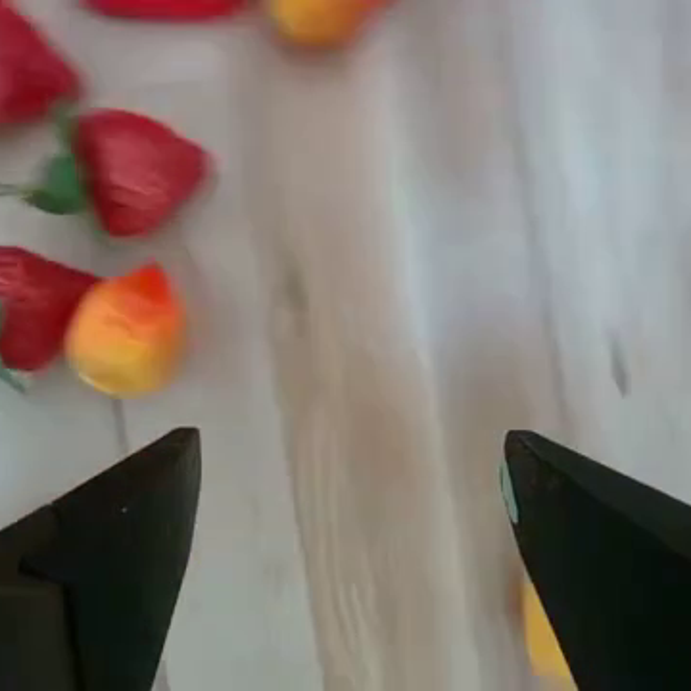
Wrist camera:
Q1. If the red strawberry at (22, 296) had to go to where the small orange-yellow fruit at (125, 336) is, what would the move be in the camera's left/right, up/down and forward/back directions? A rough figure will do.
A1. Right: 1in, down: 0in and forward: 0in.

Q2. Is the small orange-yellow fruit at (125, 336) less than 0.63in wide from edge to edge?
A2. No.

